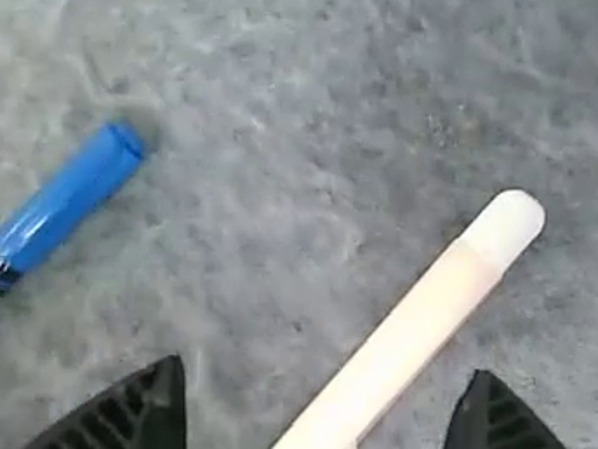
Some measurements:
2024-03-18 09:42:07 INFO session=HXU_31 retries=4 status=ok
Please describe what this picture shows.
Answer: A pale stick-shaped object with a white rounded end lies between two black gripper fingers on a grey surface, with part of a blue pen-like object at the left.
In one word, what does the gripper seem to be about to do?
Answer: Grasping
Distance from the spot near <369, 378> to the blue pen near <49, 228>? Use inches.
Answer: 3.2 inches
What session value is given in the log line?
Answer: The session value is HXU_31.
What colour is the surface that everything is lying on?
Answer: Mottled grey
